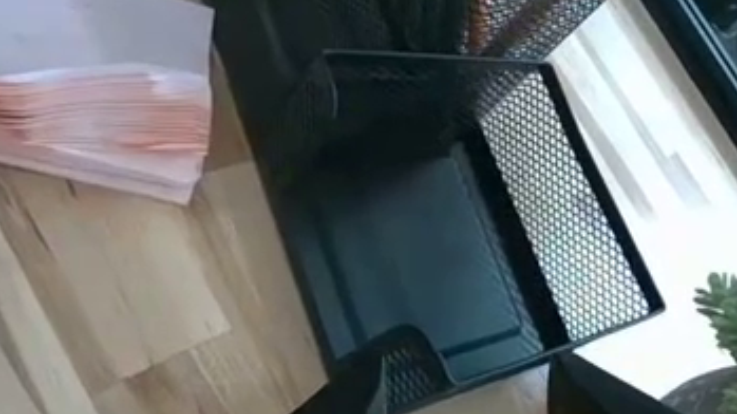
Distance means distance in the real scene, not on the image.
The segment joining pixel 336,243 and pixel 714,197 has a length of 26.2cm.
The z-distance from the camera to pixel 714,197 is 38.5cm.
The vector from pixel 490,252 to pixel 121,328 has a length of 14.3cm.
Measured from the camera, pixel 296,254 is 22.1cm away.
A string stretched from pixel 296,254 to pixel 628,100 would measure 24.5cm.
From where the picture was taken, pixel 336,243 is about 23.2cm away.
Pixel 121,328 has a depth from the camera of 18.4cm.
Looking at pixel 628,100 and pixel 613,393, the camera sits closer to pixel 613,393.
